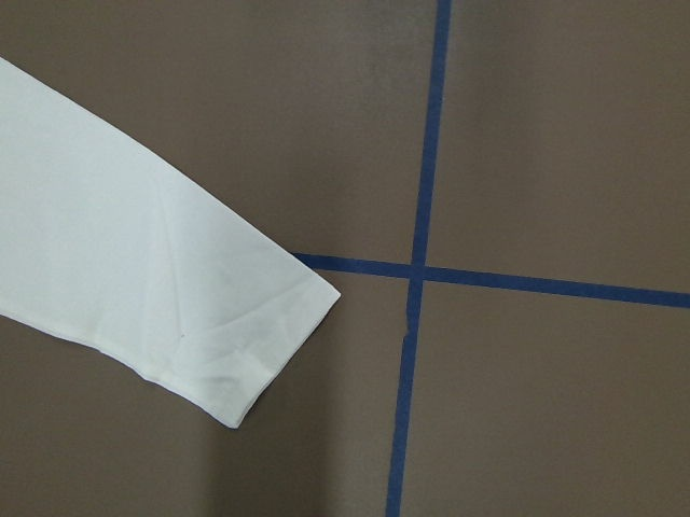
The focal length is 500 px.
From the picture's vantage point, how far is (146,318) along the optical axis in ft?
1.207

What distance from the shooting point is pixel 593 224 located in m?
0.347

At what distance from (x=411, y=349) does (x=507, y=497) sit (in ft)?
0.404

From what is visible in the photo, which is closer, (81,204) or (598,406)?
(598,406)

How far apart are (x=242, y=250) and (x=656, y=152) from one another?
0.298 meters

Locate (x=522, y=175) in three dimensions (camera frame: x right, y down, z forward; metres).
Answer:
(0.123, -0.058, 0.350)

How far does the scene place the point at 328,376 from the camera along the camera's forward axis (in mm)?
359

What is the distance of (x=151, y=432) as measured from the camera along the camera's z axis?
368mm

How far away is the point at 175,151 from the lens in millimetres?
368

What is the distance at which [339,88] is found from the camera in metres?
0.359

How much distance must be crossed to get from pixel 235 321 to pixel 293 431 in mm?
90

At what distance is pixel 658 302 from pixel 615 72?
162mm

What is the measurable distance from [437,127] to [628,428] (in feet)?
0.815

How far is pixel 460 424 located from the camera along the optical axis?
0.353 m

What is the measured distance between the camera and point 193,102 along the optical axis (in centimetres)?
36.7

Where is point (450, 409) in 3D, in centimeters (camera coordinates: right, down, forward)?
(7.3, 10.9, 35.3)

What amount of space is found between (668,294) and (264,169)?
29.6cm

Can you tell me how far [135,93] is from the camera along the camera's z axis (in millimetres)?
370

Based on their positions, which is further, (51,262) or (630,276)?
(51,262)

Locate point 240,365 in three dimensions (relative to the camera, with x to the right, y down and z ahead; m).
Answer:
(-0.076, 0.079, 0.361)
